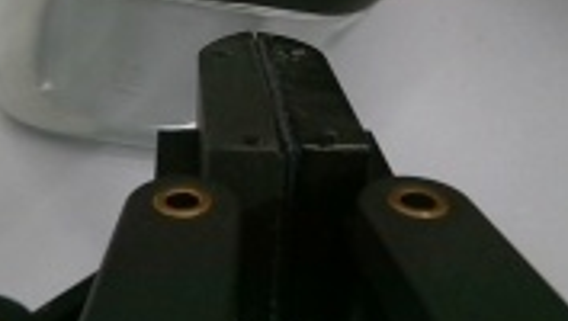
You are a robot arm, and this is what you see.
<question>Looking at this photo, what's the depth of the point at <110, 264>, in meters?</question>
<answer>The point at <110, 264> sits about 0.066 m away.</answer>
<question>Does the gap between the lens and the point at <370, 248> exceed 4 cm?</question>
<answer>Yes</answer>
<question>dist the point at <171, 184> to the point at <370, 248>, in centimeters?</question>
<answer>Just about 2.3 cm.</answer>
